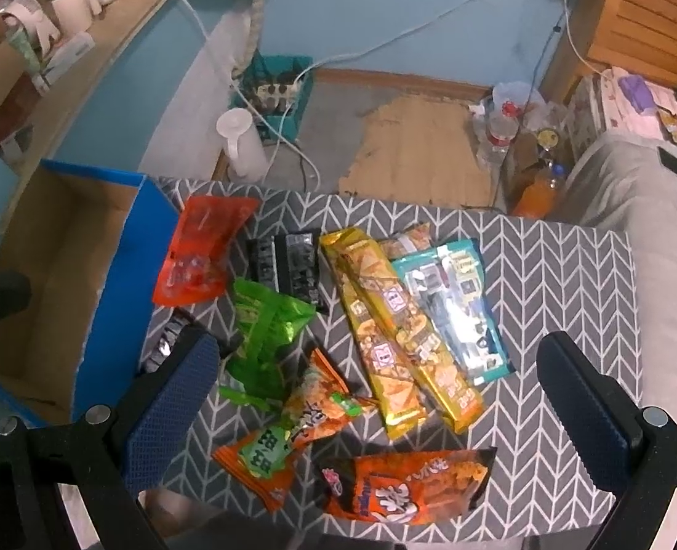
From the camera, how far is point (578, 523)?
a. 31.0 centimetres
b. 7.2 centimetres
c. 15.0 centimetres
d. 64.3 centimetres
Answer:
a. 31.0 centimetres
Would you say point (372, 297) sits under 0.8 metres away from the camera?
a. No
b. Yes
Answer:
b. Yes
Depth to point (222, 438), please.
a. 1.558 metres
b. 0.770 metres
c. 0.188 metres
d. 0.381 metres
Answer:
d. 0.381 metres
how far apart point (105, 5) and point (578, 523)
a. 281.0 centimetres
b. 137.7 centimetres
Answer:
b. 137.7 centimetres
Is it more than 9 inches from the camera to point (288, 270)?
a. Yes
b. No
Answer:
a. Yes
